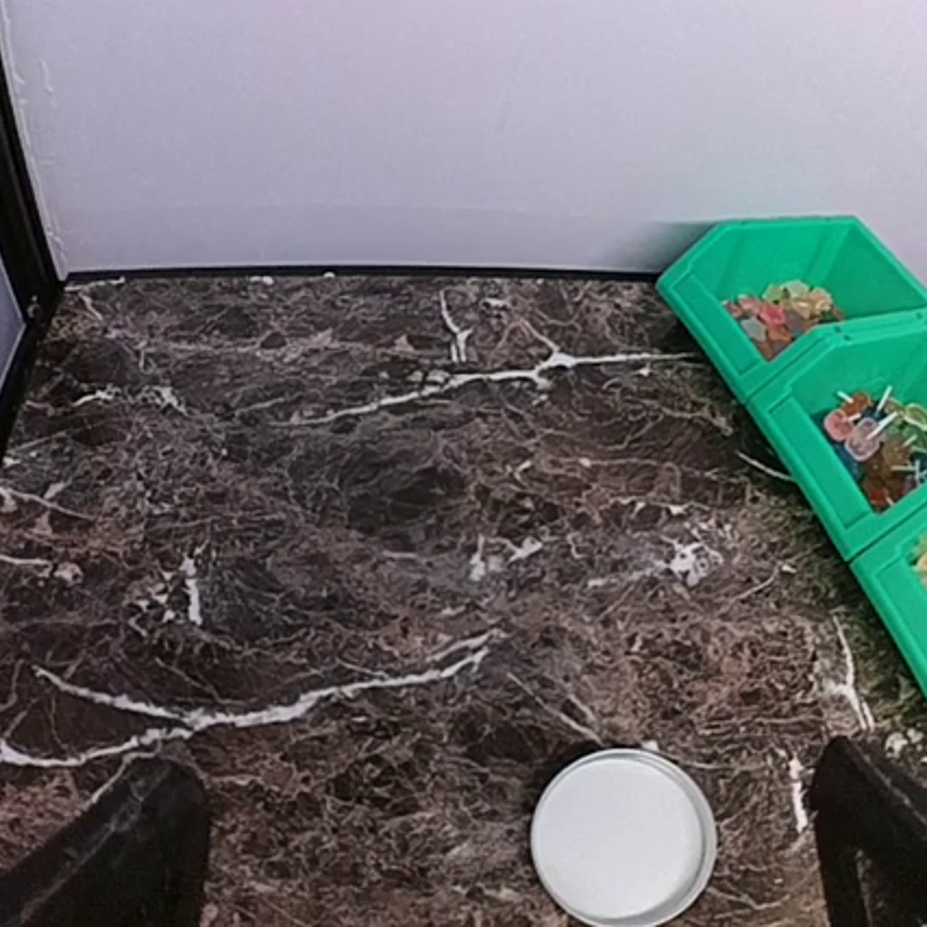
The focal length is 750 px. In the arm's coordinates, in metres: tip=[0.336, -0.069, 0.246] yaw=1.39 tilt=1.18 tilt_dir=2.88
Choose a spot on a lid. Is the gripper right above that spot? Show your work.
Lid: at (623, 823)
Spot straight below the gripper: (414, 918)
Gap right in the image ≈ 0.093 m
Gap up in the image ≈ 0.043 m
Image right, in the arm's axes = (cos(yaw), sin(yaw)) = (cos(1.39), sin(1.39)) = (0.180, 0.984)
Image up, in the arm's axes = (-sin(yaw), cos(yaw)) = (-0.984, 0.180)
Move = gap right × image right + gap up × image up = 0.093 × (0.180, 0.984) + 0.043 × (-0.984, 0.180) = (-0.026, 0.099) m
Target = tip + move = (0.336, -0.069) + (-0.026, 0.099) = (0.310, 0.030) m
Length of the move = √((-0.026)² + 0.099²) = 0.102 m
Lined up (within 0.02 m)? 0.102 ≥ 0.02, so no
